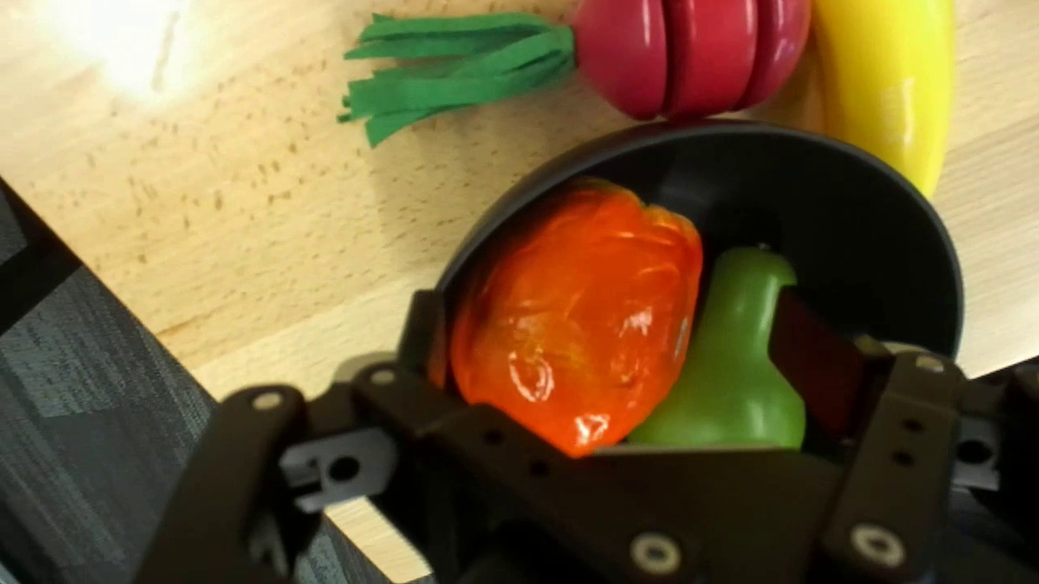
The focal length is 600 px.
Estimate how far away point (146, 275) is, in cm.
22.6
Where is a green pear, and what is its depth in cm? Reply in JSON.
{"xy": [742, 358], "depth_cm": 19.4}
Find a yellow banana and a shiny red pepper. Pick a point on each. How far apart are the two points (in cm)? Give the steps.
Yellow banana: at (893, 89), depth ≈ 16.7 cm
Shiny red pepper: at (576, 315), depth ≈ 16.3 cm
Difference across the image ≈ 10.9 cm
Depth difference = 16.7 - 16.3 = 0.4 cm
Distance = √(difference across the image² + depth difference²) = √(10.9² + 0.4²) = 10.9 cm
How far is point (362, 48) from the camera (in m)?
0.186
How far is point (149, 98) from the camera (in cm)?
19.9
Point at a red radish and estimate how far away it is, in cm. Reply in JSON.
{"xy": [713, 57], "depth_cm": 15.2}
